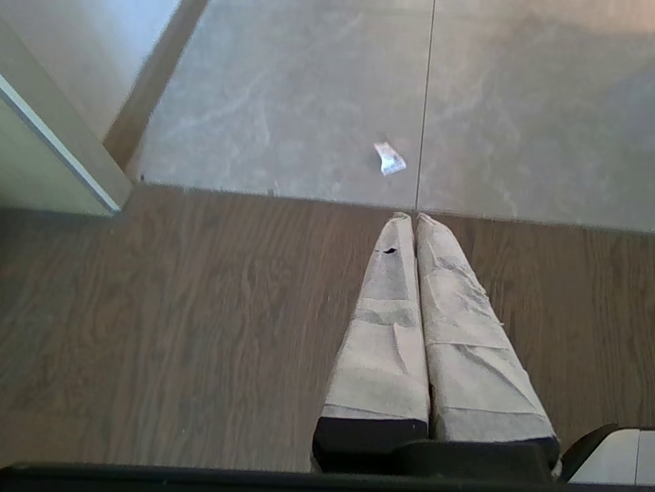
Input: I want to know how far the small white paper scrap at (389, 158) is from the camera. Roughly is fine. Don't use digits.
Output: Nine hundred thirty-five millimetres
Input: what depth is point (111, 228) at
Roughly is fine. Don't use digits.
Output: Nine hundred millimetres
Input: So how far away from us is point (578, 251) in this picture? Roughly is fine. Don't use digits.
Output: Seven hundred ninety millimetres
